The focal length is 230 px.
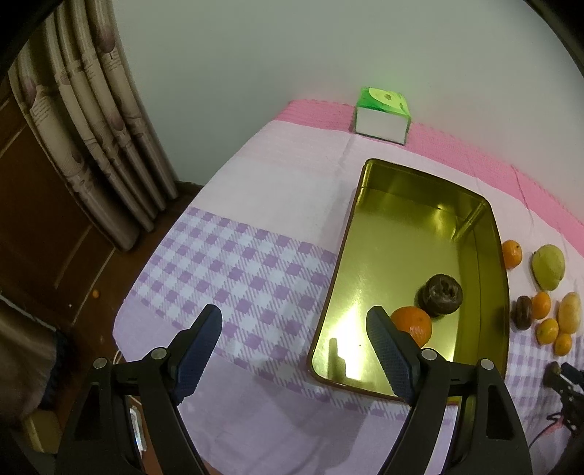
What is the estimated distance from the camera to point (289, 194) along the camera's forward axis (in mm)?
274

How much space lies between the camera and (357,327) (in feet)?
0.605

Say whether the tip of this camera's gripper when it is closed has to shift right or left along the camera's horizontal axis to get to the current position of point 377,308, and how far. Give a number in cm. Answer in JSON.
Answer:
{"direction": "right", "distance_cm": 4.4}

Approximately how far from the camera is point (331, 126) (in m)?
0.369

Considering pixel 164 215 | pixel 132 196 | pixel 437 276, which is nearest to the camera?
pixel 437 276

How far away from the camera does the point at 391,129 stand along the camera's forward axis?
0.320m

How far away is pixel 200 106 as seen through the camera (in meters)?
0.570

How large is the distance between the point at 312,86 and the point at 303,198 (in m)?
0.349

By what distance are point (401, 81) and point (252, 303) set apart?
19.25 inches

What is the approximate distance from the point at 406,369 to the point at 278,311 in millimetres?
144

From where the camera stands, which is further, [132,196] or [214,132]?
[132,196]

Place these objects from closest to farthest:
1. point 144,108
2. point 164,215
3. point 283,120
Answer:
point 283,120 → point 144,108 → point 164,215

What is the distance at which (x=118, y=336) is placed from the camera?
18.2 centimetres

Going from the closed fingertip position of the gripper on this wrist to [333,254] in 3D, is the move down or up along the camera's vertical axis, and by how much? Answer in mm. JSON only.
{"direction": "up", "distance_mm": 27}

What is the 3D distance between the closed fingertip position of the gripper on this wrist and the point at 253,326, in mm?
78

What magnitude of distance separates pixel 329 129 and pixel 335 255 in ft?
0.858

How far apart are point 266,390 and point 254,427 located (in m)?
0.038

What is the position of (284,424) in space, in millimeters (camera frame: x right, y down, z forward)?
(-7, 147, 143)

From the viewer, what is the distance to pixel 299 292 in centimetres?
20.6

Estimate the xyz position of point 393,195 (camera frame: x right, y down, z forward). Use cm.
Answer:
(13.1, -6.7, 26.5)

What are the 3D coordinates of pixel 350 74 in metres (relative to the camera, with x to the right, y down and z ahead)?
(0.124, -0.368, 0.363)

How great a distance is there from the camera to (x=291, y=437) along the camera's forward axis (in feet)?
0.448

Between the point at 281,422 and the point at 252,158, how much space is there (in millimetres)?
337

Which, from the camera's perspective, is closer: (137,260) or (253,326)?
(253,326)

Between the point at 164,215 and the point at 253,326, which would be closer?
the point at 253,326

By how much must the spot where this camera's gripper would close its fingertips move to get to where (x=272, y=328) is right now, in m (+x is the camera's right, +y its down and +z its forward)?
(-0.017, 0.037, 0.059)

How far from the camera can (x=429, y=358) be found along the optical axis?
2.60 inches
